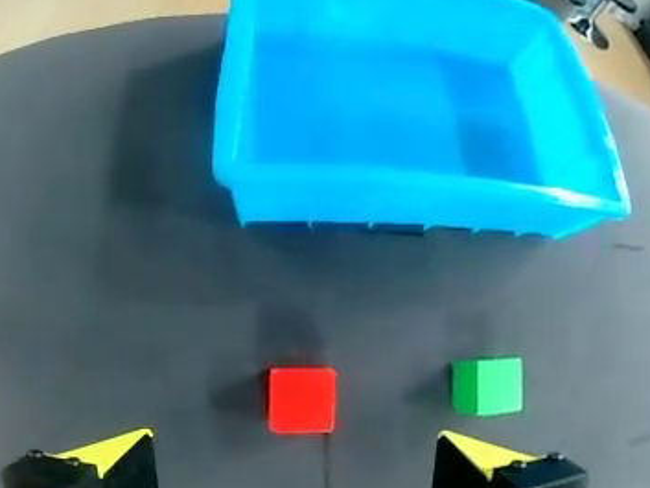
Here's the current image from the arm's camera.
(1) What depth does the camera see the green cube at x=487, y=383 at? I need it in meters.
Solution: 0.177 meters.
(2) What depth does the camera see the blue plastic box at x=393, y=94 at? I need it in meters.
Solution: 0.230 meters.
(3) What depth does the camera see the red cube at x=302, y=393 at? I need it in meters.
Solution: 0.171 meters.
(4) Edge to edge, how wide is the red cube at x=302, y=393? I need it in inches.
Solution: 1.2 inches.
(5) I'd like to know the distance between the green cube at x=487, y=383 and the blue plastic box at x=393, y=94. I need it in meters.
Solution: 0.191 meters.
